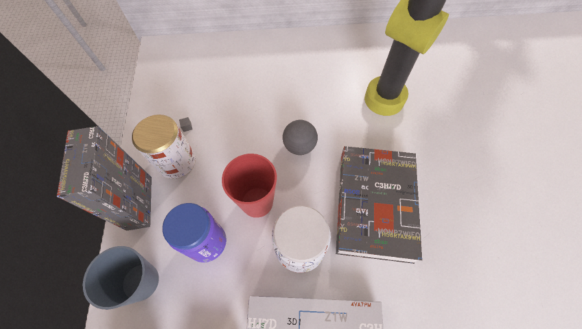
Tell me the distance from the camera to the book near 379,205.
[A] 517 millimeters
[B] 165 millimeters
[C] 292 millimeters
Answer: [A]
what is distance of the ball near 300,137 to the camera
[A] 546 millimeters
[B] 275 millimeters
Answer: [A]
The spot at pixel 160,242 vs the block near 185,124, which is nearer the lens?
[A] the block near 185,124
[B] the spot at pixel 160,242
Answer: [B]
How do the spot at pixel 337,149 and the spot at pixel 92,271 compare, which is closer to the camera?
[A] the spot at pixel 92,271
[B] the spot at pixel 337,149
Answer: [A]
Camera distance of the cup near 250,184?
[A] 549 millimeters
[B] 265 millimeters
[C] 128 millimeters
Answer: [A]
Is the spot at pixel 344,306 out past 740 millimeters from the camera?
[A] No
[B] Yes
Answer: [A]
